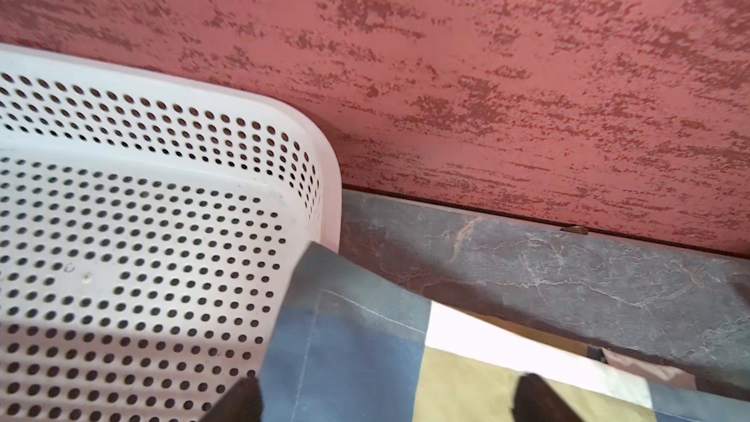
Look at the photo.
* **sideways move to the white perforated basket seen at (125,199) (millimetres; positive means right):** -220
* **fingertips to the white perforated basket along approach axis (millimetres):** 188
